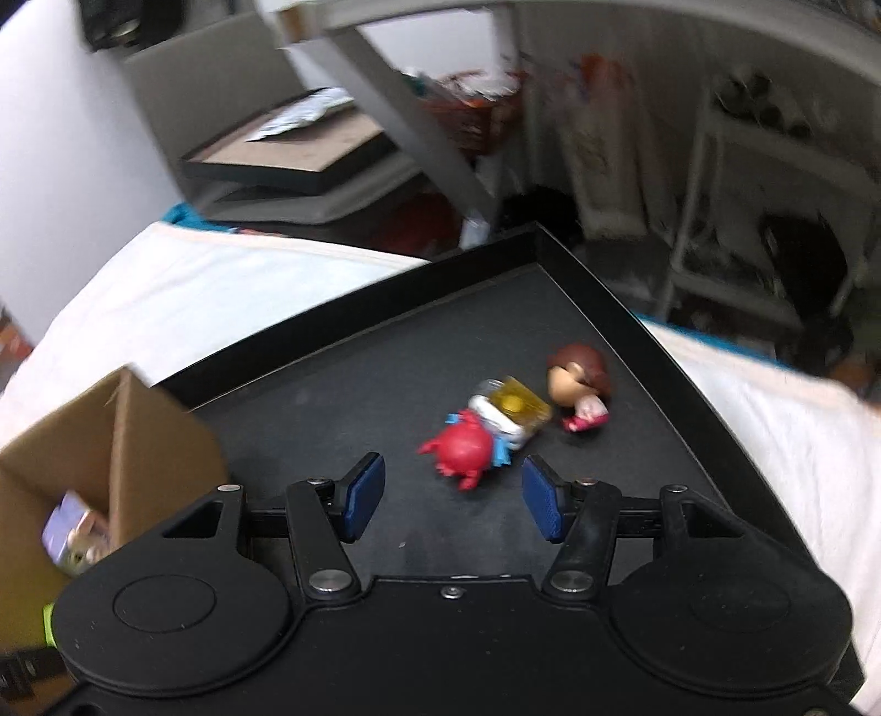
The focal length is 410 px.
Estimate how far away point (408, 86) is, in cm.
34.6
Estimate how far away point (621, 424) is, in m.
0.202
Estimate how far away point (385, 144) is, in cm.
54.5
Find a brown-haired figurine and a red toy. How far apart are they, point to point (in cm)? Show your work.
Brown-haired figurine: at (576, 369), depth ≈ 18.8 cm
Red toy: at (463, 446), depth ≈ 18.4 cm
Gap across the image ≈ 6.4 cm
Depth gap = 18.8 − 18.4 = 0.4 cm
Total distance = √(gap across the image² + depth gap²) = √(6.4² + 0.4²) = 6.4 cm
